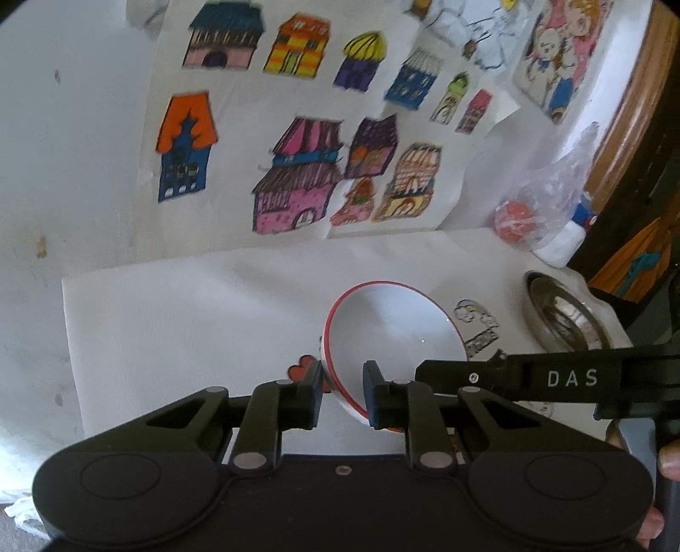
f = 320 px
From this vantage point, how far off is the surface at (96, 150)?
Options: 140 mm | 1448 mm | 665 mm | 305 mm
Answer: 140 mm
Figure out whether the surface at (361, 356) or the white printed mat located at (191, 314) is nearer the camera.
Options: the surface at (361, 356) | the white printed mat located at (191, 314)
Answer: the surface at (361, 356)
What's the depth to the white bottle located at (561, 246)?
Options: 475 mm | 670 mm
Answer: 475 mm
